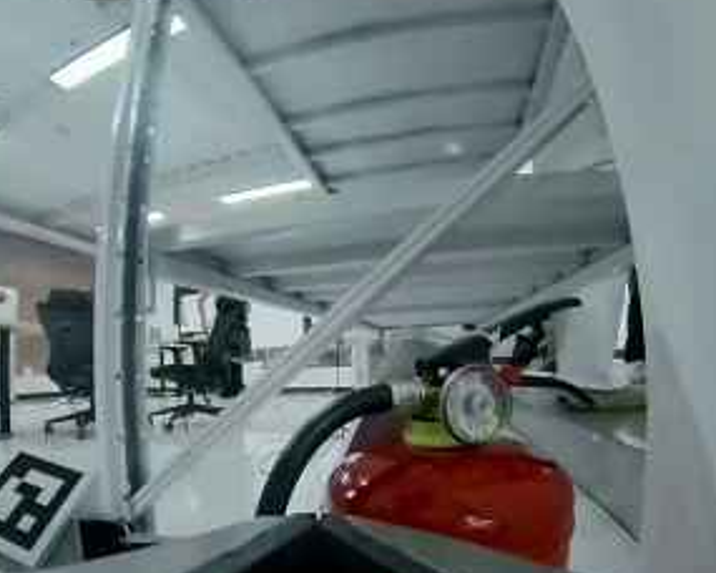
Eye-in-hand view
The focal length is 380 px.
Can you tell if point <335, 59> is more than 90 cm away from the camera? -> no
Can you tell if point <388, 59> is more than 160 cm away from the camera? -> no
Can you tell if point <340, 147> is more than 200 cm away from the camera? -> no
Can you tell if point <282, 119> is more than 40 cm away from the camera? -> yes
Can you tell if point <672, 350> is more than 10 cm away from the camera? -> yes
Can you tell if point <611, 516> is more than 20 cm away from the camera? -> yes
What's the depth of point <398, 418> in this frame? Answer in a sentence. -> Point <398, 418> is at a depth of 18.8 cm.
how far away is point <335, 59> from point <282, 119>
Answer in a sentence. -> The vector from point <282, 119> to point <335, 59> has a length of 22.6 cm.
